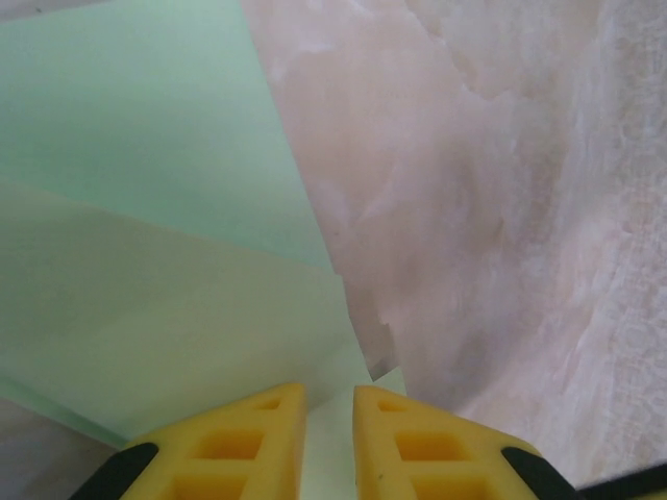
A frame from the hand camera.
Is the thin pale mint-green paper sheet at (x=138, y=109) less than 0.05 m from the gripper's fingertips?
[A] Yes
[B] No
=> B
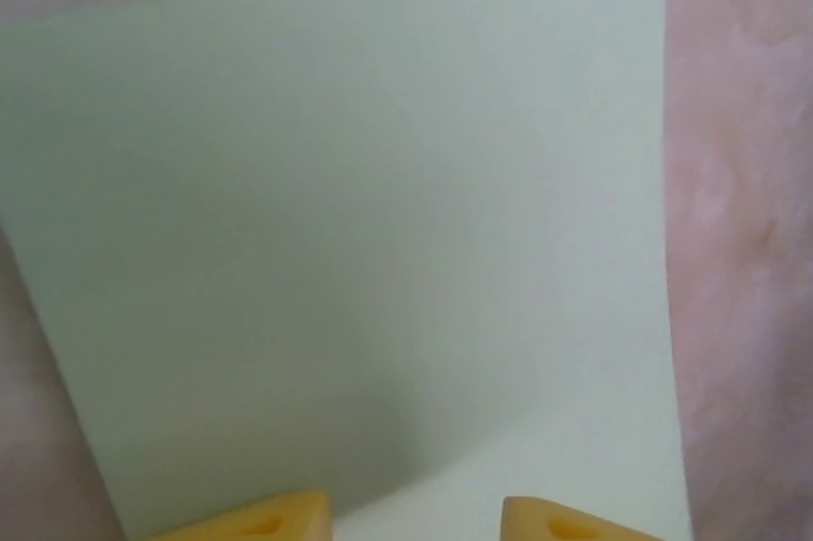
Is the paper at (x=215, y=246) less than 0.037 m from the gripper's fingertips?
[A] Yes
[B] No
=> B
